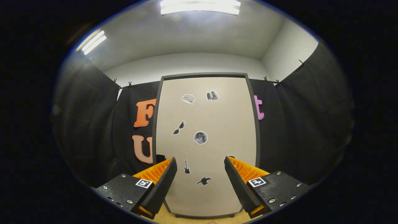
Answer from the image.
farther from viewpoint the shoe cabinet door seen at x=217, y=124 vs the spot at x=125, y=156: spot at x=125, y=156
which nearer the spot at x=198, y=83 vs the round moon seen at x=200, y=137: round moon seen at x=200, y=137
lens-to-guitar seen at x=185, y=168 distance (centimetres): 30.1
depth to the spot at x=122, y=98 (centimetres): 95.6
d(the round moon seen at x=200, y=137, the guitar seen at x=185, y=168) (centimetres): 13.5
